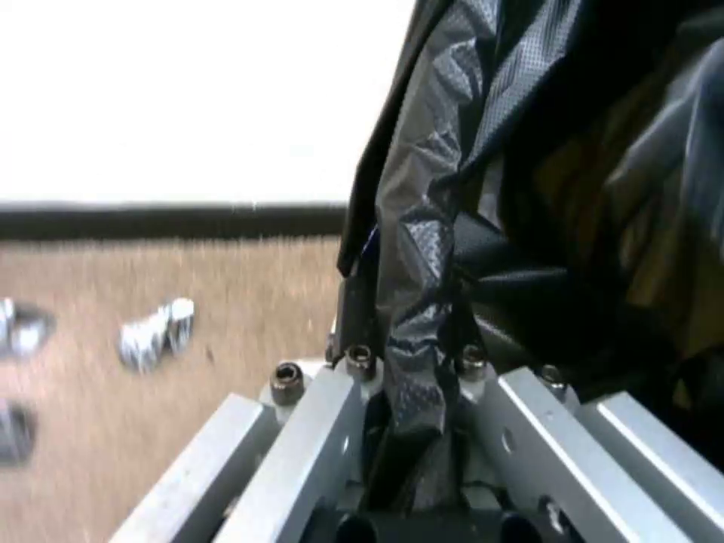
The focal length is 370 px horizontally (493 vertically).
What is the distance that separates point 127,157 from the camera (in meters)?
0.458

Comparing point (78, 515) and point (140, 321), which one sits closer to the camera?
point (78, 515)

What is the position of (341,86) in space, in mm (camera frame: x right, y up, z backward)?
(-23, 166, -437)

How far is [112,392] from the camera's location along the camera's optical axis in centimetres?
44.3

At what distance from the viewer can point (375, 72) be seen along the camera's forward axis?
43.2 centimetres

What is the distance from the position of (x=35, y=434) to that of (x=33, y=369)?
2.47 inches

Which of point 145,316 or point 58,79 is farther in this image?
point 145,316

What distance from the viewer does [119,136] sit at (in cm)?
43.6

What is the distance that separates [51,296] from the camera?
48.1 cm

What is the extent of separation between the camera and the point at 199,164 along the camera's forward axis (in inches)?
18.95

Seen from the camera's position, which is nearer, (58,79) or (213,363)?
(58,79)

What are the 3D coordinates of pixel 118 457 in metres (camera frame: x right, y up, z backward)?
(-0.273, -0.156, -0.415)

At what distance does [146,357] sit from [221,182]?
0.637ft

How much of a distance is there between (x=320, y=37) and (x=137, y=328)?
35.1 cm

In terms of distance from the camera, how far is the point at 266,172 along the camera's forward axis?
0.506 meters

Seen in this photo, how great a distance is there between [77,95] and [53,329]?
22.4cm

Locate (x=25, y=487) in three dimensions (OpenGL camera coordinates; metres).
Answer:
(-0.357, -0.172, -0.393)

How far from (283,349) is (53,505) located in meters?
0.270

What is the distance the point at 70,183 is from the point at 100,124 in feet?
0.310

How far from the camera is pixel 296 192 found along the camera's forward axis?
54.0 cm

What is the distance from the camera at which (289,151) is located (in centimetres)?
48.9
